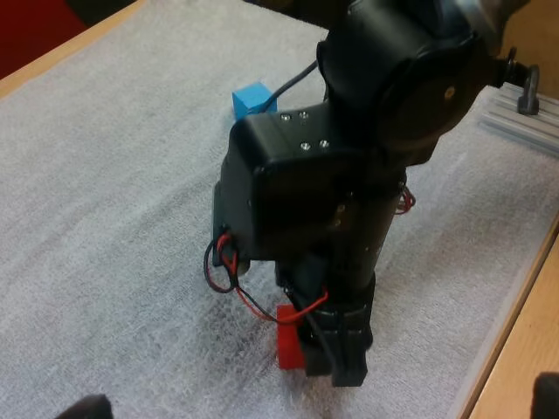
How much distance separates the camera from the spot at pixel (86, 382)? Close to 45.2 centimeters.
Can you tell me whether the spot at pixel (99, 186) or the spot at pixel (161, 353) is closer to the camera? The spot at pixel (161, 353), I think.
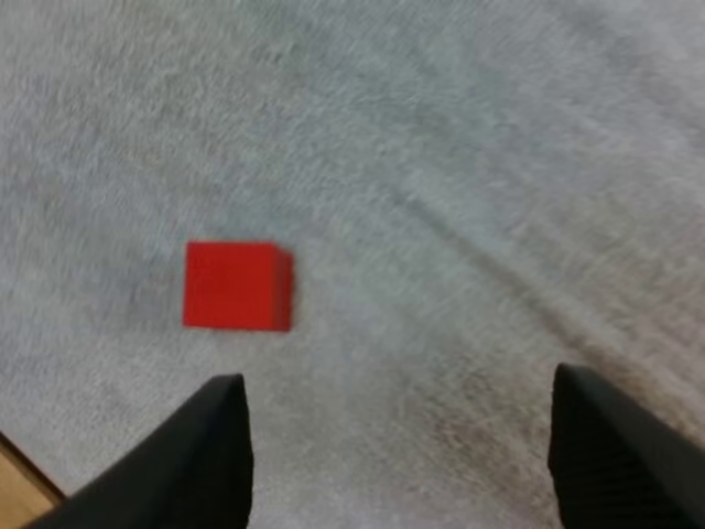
How much distance separates the camera from the spot at pixel (33, 189)? Close to 34.6 centimeters.
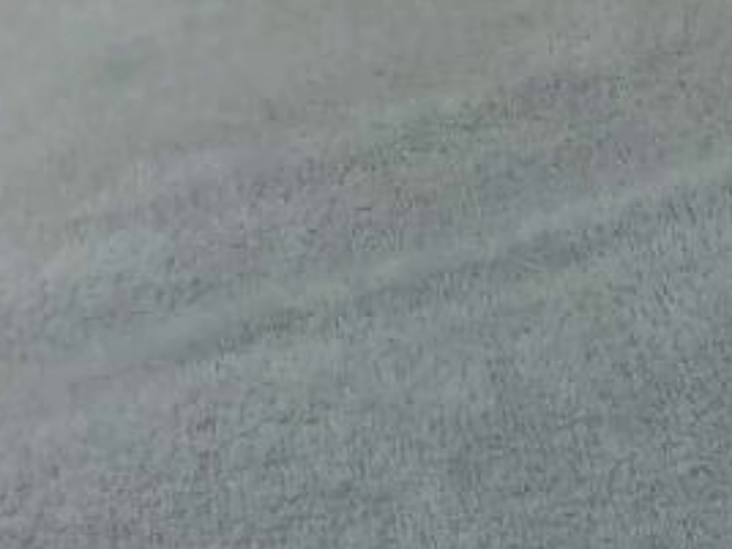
How much distance separates the camera from the spot at pixel (249, 208)? Close to 38.8 centimeters.
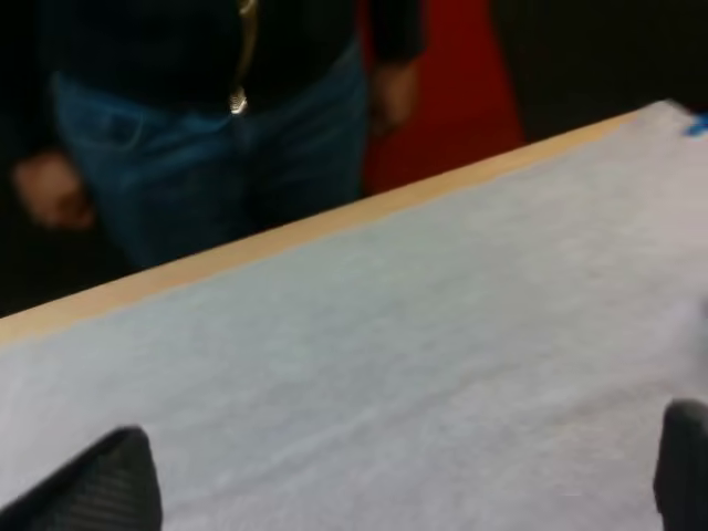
How much distance separates the camera from the spot at pixel (638, 508)? Close to 49.0 centimeters.
